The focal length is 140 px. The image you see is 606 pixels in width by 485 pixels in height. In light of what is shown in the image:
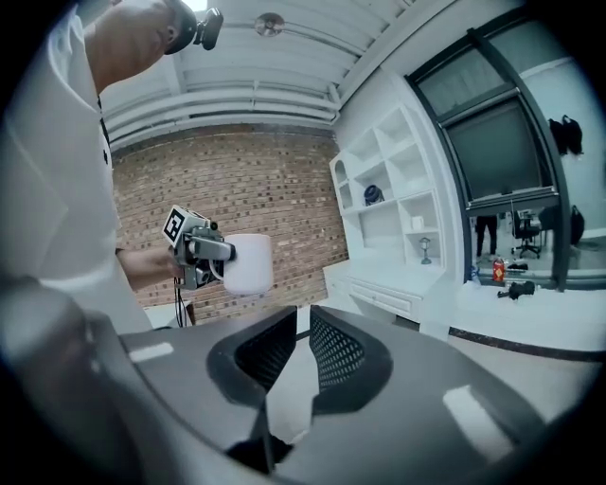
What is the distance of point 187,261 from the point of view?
0.665 feet

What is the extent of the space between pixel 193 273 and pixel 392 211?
1.532m

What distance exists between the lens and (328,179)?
66.37 inches

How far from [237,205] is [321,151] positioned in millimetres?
1247

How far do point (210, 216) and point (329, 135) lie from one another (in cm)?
183.0

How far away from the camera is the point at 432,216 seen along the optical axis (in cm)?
91.5

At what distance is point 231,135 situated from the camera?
1285mm

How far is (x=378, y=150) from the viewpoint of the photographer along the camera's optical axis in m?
1.182

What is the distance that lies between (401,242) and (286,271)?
3.842ft

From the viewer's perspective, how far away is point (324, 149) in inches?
66.66

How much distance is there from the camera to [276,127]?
1.473m

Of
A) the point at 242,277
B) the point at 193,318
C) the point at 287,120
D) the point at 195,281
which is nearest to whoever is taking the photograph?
the point at 242,277

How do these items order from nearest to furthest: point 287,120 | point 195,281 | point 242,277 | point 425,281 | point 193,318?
point 242,277 < point 195,281 < point 425,281 < point 193,318 < point 287,120

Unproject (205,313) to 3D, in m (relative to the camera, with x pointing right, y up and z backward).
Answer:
(-0.936, -0.714, -1.130)

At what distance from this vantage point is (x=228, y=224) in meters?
1.260

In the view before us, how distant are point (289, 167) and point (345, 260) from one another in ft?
4.038

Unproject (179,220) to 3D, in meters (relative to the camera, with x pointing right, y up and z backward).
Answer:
(-0.221, 0.033, -0.207)

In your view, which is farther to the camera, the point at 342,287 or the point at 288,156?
the point at 288,156

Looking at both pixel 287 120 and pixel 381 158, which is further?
pixel 287 120

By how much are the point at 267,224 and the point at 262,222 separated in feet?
0.165

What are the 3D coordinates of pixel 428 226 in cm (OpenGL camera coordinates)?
(93.7, 8.9, -87.6)

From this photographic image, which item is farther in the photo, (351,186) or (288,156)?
(288,156)

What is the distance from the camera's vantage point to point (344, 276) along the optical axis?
1.137 meters
